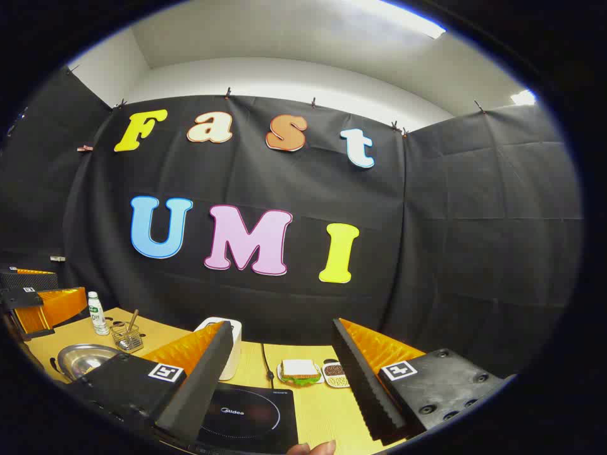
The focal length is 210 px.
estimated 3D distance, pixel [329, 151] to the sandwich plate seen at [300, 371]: 117 cm
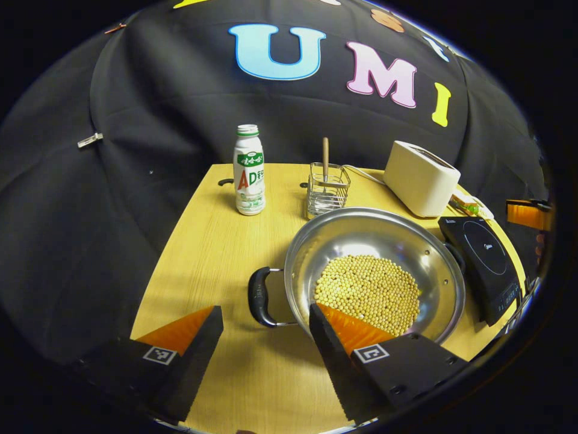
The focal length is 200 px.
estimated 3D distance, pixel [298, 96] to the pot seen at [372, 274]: 62 cm
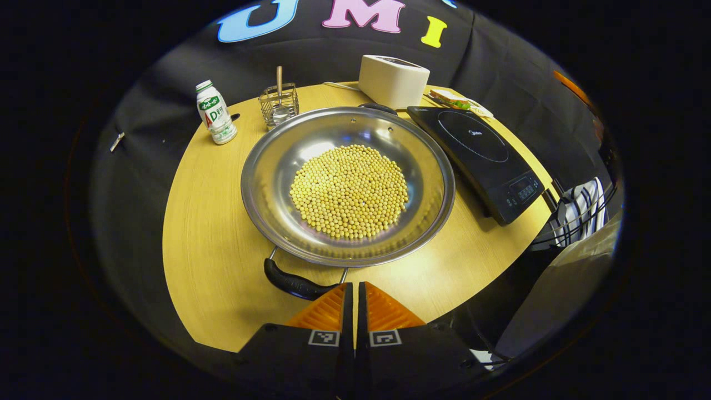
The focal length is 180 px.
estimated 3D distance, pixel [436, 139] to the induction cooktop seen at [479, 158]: 9 cm
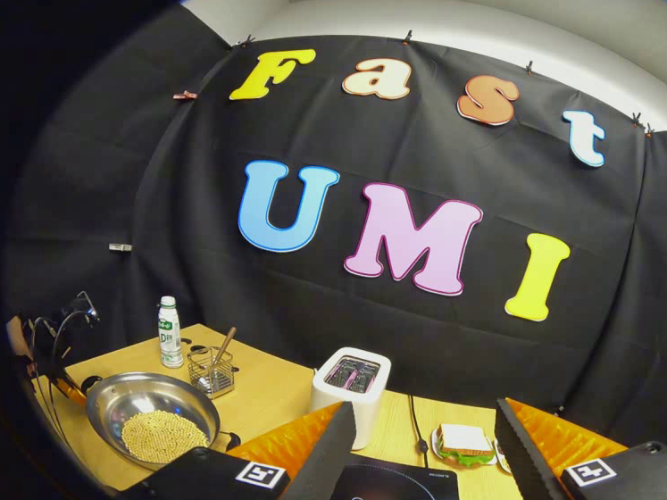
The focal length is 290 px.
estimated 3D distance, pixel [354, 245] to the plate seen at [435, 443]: 68 cm
